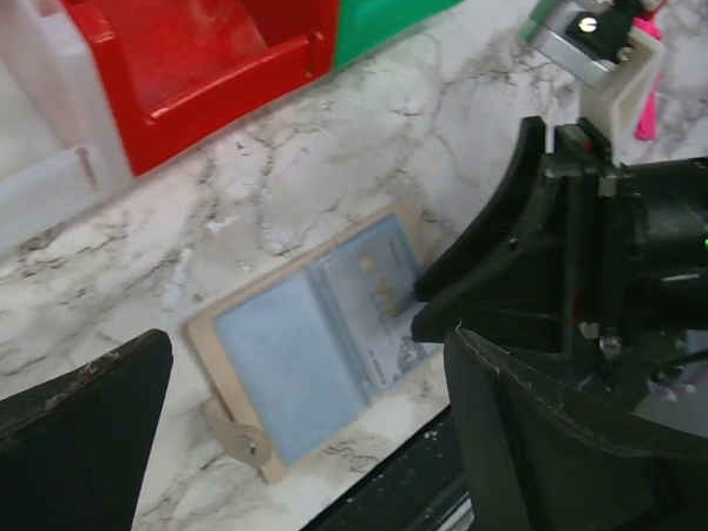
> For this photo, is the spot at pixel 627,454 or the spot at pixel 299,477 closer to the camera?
spot at pixel 627,454
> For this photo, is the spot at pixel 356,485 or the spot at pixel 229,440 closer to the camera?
spot at pixel 229,440
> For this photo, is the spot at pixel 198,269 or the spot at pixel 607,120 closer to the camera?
spot at pixel 607,120
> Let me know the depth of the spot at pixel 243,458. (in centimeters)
24.3
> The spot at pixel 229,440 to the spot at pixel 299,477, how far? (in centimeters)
5.9
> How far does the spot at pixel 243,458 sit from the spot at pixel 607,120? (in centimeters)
22.5
